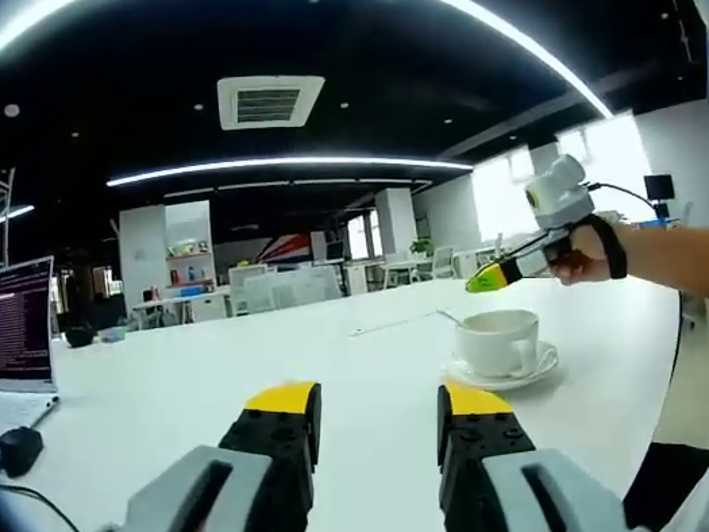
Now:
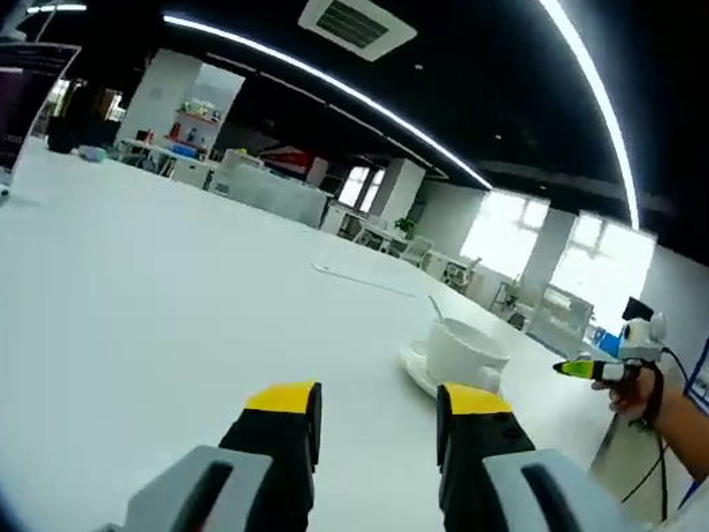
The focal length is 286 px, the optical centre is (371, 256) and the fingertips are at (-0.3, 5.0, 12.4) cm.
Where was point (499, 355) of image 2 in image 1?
[524, 324]
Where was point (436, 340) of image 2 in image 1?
[465, 342]
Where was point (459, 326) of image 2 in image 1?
[480, 318]
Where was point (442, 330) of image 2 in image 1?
[463, 331]
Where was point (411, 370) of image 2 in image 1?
[459, 378]
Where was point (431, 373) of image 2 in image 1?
[474, 372]
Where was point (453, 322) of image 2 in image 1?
[473, 318]
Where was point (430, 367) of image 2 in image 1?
[474, 367]
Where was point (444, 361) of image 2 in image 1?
[481, 355]
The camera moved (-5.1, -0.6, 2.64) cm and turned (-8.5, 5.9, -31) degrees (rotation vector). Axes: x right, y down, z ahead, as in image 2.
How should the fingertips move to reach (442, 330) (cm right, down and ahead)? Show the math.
Match in image 1: (463, 331)
Lens distortion: small
Corrected for the turn = (463, 331) rotated by (8.5, -5.9, 31) degrees = (392, 315)
Parallax in x = 392 − 442 = -50 px
Pixels from centre = 392 − 371 = 21 px
Depth = (focal length × move right − pixels from centre × move ahead) / parallax = (286 × (-5.1) − 21 × 2.64) / (-50) = (-1458.6 − 55.44) / (-50) = -1514.04 / (-50) = 30.3 cm
Right of the camera ≈ 7.9 cm
Down from the camera ≈ 8.2 cm
From the fingertips = (right, down, depth) − fingertips = (7.9, 8.2, 30.3) − (-0.3, 5.0, 12.4) = (8.2, 3.2, 17.9) cm
If I closed now, would that point be between the fingertips? no
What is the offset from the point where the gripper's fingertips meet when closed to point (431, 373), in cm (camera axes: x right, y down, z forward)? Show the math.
Match in image 1: (474, 372)
Lens distortion: large, but it mostly cancels out here
Corrected for the turn = (474, 372) rotated by (8.5, -5.9, 31) degrees = (381, 351)
Parallax in x = 381 − 431 = -50 px
Pixels from centre = 381 − 371 = 10 px
Depth = (focal length × move right − pixels from centre × move ahead) / parallax = (286 × (-5.1) − 10 × 2.64) / (-50) = (-1458.6 − 26.4) / (-50) = -1485 / (-50) = 29.7 cm
Right of the camera ≈ 6.8 cm
Down from the camera ≈ 13.1 cm
From the fingertips = (right, down, depth) − fingertips = (6.8, 13.1, 29.7) − (-0.3, 5.0, 12.4) = (7.1, 8.1, 17.3) cm
If I closed now, would that point be between the fingertips? no
